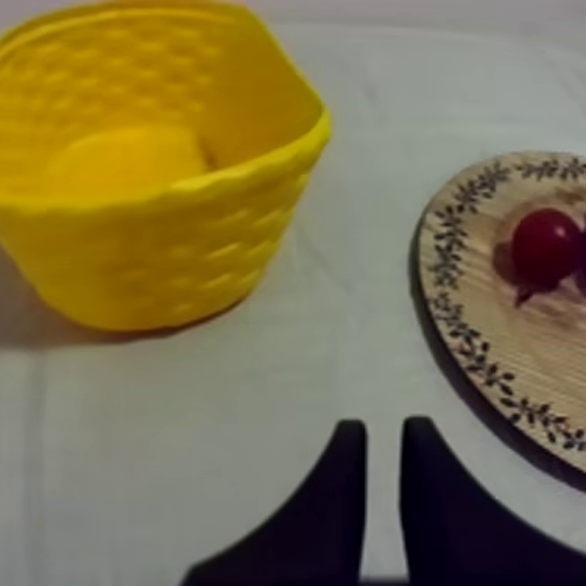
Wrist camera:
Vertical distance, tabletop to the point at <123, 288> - 2 inches
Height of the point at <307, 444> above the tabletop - 0 inches
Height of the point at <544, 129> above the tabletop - 0 inches
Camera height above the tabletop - 11 inches
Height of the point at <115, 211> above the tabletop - 4 inches
